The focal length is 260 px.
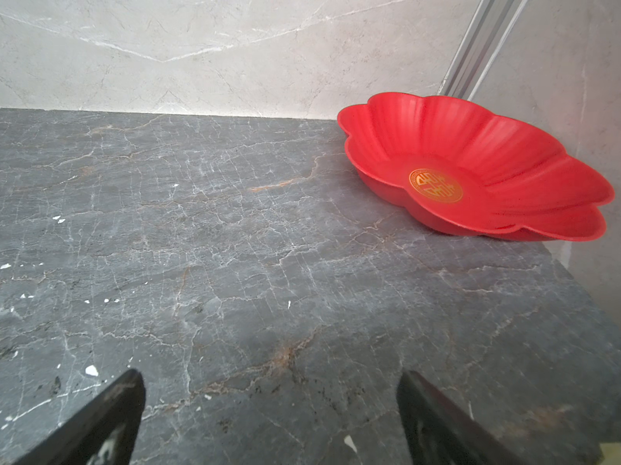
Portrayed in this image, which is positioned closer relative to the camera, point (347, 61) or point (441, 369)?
point (441, 369)

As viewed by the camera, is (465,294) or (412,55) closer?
(465,294)

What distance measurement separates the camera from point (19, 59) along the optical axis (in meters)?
0.299

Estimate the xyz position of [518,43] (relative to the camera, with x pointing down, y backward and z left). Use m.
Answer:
(-0.228, -0.376, -0.263)

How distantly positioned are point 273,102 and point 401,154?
20.9 centimetres

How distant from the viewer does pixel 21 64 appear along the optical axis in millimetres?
302

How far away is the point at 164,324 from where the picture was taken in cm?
17.3

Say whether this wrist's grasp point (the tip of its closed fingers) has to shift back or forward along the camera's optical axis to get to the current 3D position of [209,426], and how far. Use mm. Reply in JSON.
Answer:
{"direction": "forward", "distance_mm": 49}

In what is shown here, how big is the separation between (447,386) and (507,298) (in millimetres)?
102

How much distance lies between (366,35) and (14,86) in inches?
19.95

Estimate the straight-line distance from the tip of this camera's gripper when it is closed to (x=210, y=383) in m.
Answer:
0.088

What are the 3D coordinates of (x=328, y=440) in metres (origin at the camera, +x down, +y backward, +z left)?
(0.111, -0.151, -0.009)

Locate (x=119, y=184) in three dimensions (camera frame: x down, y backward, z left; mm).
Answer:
(-49, -253, 205)

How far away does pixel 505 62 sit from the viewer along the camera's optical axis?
1.287 ft

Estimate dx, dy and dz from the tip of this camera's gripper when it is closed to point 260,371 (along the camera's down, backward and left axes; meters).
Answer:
(0.035, -0.073, 0.019)

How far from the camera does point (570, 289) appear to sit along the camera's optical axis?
26.0 centimetres

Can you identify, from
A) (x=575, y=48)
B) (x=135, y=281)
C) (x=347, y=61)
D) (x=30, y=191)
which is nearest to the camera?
(x=135, y=281)

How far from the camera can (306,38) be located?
1.203ft

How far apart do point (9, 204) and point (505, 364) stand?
0.438 metres

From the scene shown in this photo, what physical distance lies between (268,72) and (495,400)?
1.384 feet

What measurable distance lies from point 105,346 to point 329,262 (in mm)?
177

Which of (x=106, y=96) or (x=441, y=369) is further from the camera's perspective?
(x=106, y=96)

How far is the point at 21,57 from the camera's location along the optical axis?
0.977 ft

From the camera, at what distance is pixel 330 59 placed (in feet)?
1.288

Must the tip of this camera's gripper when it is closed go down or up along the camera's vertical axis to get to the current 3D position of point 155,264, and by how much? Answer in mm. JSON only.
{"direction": "up", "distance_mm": 25}

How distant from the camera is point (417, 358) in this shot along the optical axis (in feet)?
0.633

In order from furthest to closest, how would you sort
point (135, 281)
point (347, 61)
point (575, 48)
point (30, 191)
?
point (347, 61)
point (575, 48)
point (30, 191)
point (135, 281)
